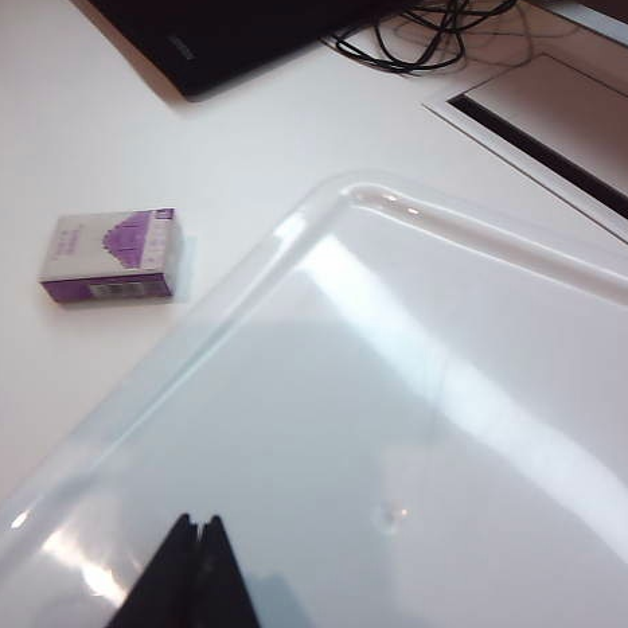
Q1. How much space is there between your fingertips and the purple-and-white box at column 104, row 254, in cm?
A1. 28.2 cm

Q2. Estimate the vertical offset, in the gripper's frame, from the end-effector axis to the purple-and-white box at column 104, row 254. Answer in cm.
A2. down 8.1 cm

